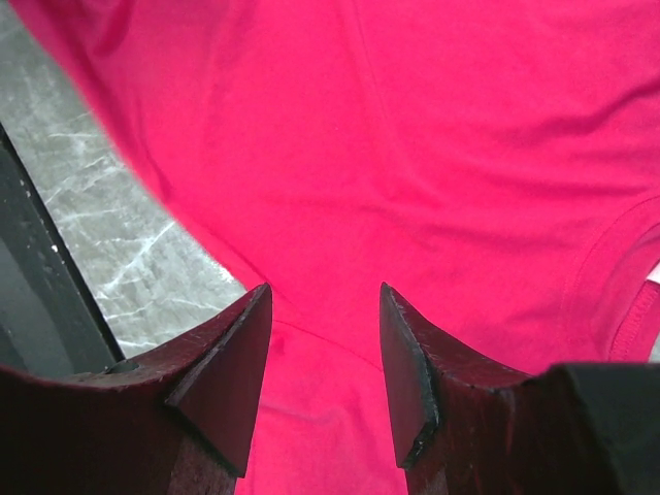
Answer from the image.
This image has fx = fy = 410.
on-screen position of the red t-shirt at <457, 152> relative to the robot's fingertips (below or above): above
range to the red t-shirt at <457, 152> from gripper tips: 21 cm
